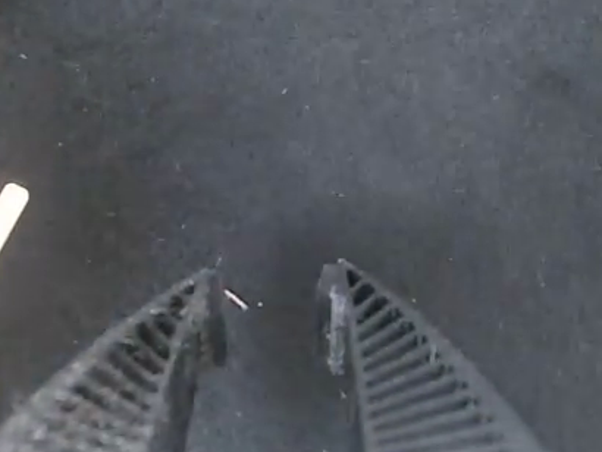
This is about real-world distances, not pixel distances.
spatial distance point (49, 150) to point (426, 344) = 10 centimeters
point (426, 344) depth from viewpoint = 11 centimeters
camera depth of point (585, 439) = 15 centimeters
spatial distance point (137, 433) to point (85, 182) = 8 centimeters
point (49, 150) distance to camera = 15 centimeters
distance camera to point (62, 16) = 16 centimeters
